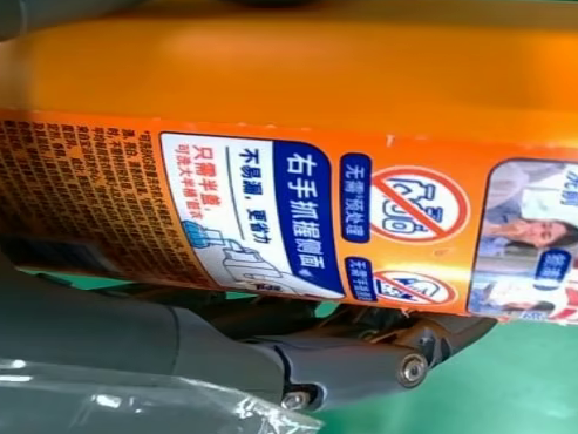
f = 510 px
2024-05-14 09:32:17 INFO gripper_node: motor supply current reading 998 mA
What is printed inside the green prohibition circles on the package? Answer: The circles are red, not green; they show small line drawings.
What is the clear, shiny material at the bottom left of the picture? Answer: Transparent plastic
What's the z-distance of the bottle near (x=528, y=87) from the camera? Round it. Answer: 7cm
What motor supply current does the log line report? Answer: The log line reports a motor supply current of 998 mA.
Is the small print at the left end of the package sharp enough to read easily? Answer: No, the small print is blurry and hard to make out.
